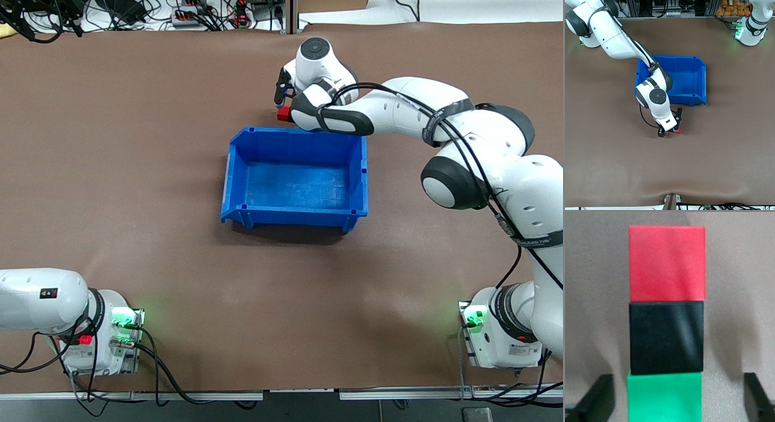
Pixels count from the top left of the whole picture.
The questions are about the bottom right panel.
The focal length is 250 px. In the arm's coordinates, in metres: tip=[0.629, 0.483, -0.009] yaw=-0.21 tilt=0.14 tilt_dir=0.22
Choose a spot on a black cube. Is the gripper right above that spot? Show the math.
Black cube: pixel (666, 336)
Going straight down, the gripper lands at: (678, 380)
Error right in the image ≈ -0.008 m
Error up in the image ≈ 0.042 m
Image right, in the arm's axes = (cos(yaw), sin(yaw)) = (cos(-0.21), sin(-0.21)) = (0.978, -0.208)
Image up, in the arm's axes = (-sin(yaw), cos(yaw)) = (0.208, 0.978)
Move = error right · image right + error up · image up = -0.008 · (0.978, -0.208) + 0.042 · (0.208, 0.978) = (0.001, 0.043) m
New position = tip + move = (0.629, 0.483) + (0.001, 0.043) = (0.630, 0.526) m
Length of the move = √(0.001² + 0.043²) = 0.043 m
Lined up (within 0.02 m)? 0.043 ≥ 0.02, so no
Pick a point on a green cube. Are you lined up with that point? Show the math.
Green cube: pixel (664, 406)
Going straight down, the gripper lands at: (678, 380)
Error right in the image ≈ -0.010 m
Error up in the image ≈ 0.009 m, after correcting for the viewing angle (in raw pixels, the point is below the landing spot)
Image right, in the arm's axes = (cos(yaw), sin(yaw)) = (cos(-0.21), sin(-0.21)) = (0.978, -0.208)
Image up, in the arm's axes = (-sin(yaw), cos(yaw)) = (0.208, 0.978)
Move = error right · image right + error up · image up = -0.010 · (0.978, -0.208) + 0.009 · (0.208, 0.978) = (-0.008, 0.011) m
New position = tip + move = (0.629, 0.483) + (-0.008, 0.011) = (0.621, 0.494) m
Length of the move = √((-0.008)² + 0.011²) = 0.014 m
Lined up (within 0.02 m)? 0.014 < 0.02, so yes
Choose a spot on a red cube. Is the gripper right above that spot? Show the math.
Red cube: pixel (666, 262)
Going straight down, the gripper lands at: (678, 380)
Error right in the image ≈ -0.008 m
Error up in the image ≈ 0.074 m
Image right, in the arm's axes = (cos(yaw), sin(yaw)) = (cos(-0.21), sin(-0.21)) = (0.978, -0.208)
Image up, in the arm's axes = (-sin(yaw), cos(yaw)) = (0.208, 0.978)
Move = error right · image right + error up · image up = -0.008 · (0.978, -0.208) + 0.074 · (0.208, 0.978) = (0.008, 0.074) m
New position = tip + move = (0.629, 0.483) + (0.008, 0.074) = (0.637, 0.557) m
Length of the move = √(0.008² + 0.074²) = 0.074 m
Lined up (within 0.02 m)? 0.074 ≥ 0.02, so no
